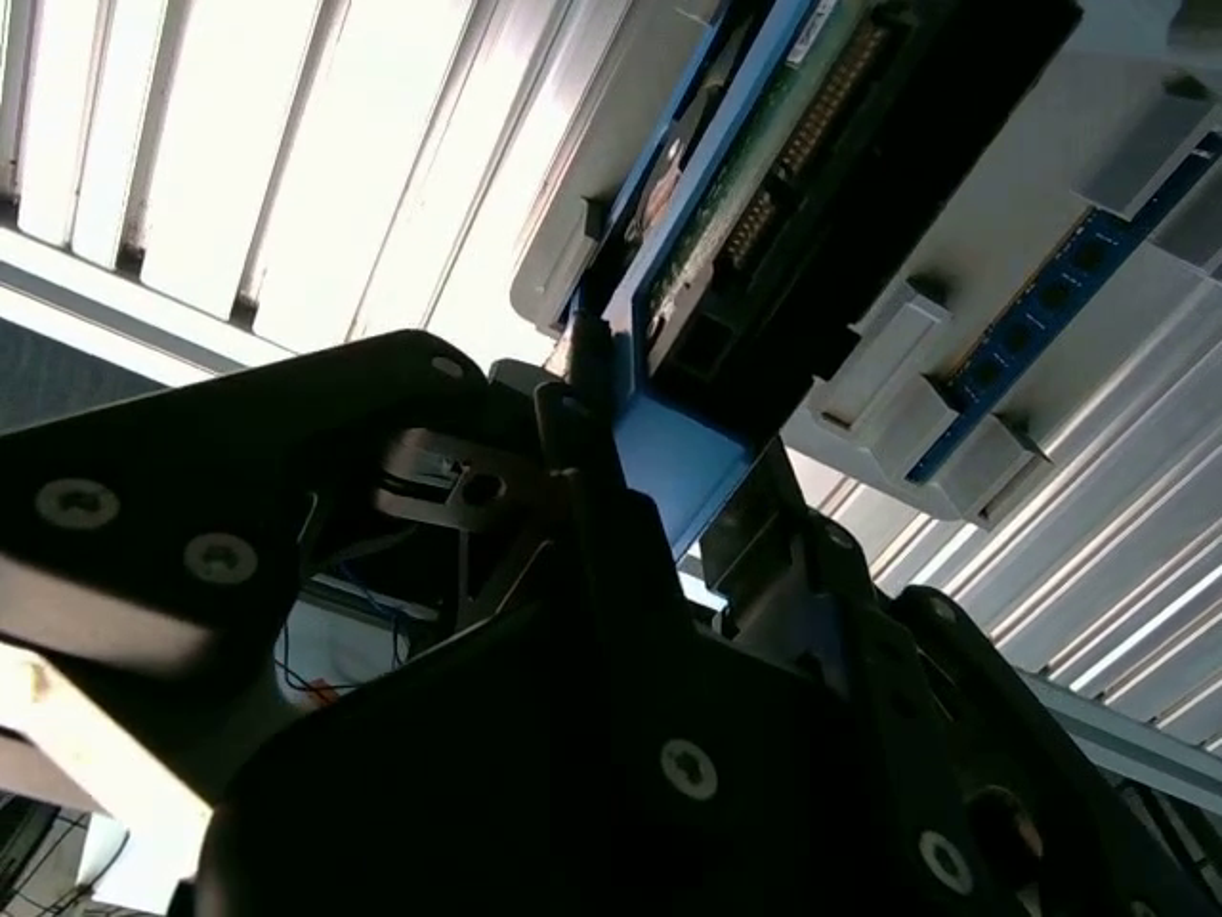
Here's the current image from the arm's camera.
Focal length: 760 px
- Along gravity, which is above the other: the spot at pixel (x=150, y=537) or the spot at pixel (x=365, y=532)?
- The spot at pixel (x=150, y=537)
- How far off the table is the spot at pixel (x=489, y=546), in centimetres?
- 16.9 cm
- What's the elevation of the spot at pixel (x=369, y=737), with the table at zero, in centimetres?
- 21.4 cm
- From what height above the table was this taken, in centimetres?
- 25.3 cm
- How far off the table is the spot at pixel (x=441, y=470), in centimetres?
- 16.7 cm
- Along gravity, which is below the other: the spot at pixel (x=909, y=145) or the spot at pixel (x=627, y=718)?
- The spot at pixel (x=909, y=145)
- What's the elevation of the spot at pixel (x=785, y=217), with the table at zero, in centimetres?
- 15.0 cm
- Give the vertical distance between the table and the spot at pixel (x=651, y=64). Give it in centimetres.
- 0.0 cm
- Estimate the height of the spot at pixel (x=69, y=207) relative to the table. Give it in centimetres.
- 0.0 cm
